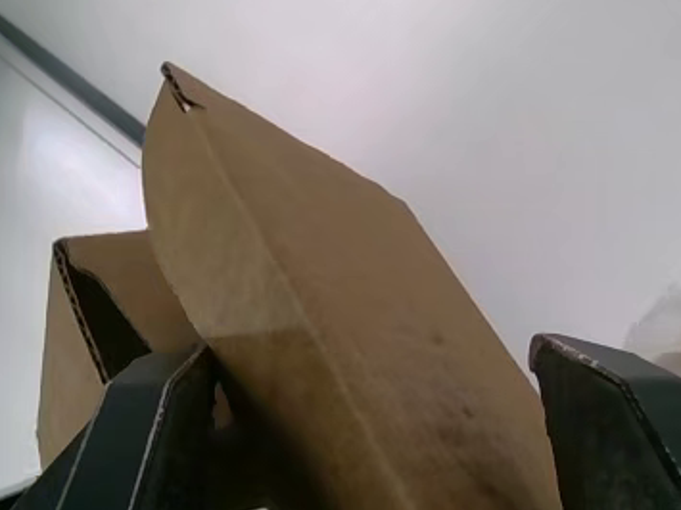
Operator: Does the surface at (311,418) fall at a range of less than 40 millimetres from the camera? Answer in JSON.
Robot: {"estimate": false}
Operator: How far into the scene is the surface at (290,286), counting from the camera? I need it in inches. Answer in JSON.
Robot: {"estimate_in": 3.4}
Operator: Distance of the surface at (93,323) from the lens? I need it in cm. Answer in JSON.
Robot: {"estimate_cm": 10.9}
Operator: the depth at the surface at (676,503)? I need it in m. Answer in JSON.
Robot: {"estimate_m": 0.063}
